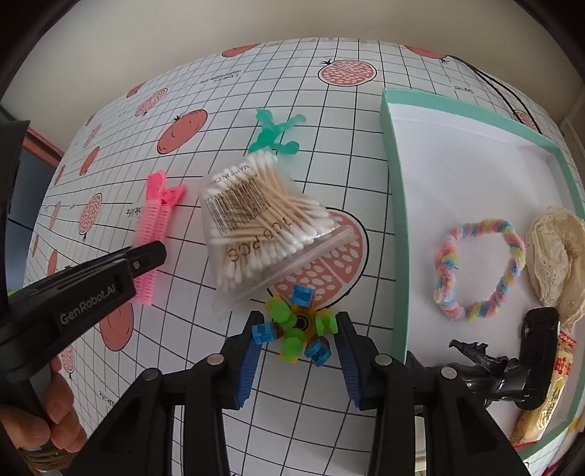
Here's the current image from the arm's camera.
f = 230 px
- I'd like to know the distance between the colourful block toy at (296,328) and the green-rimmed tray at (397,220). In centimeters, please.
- 8.6cm
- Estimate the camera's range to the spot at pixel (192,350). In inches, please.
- 5.6in
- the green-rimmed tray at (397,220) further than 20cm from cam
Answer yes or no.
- no
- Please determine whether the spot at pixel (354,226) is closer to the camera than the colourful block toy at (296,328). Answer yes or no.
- no
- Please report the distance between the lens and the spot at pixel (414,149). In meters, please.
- 0.143m
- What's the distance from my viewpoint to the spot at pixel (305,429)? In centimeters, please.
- 11.5cm
